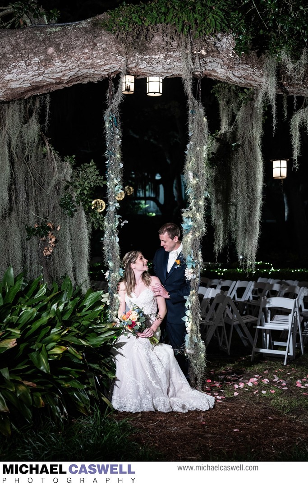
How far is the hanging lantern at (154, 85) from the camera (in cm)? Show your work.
Edge pixels: (154, 76), (154, 96)
True size ≈ 24.7 cm
Size in the image = 96 - 76 = 20 px
Focal length ≈ 500 px
Distance = focal length · true size / size in the image = 500 · 24.7 / 20 = 617.5 cm
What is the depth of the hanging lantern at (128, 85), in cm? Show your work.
Edge pixels: (128, 74), (127, 94)
True size ≈ 24.8 cm
Size in the image = √((128 - 127)² + (94 - 74)²) = 20 px
Distance = focal length · true size / size in the image = 500 · 24.8 / 20 = 620.0 cm
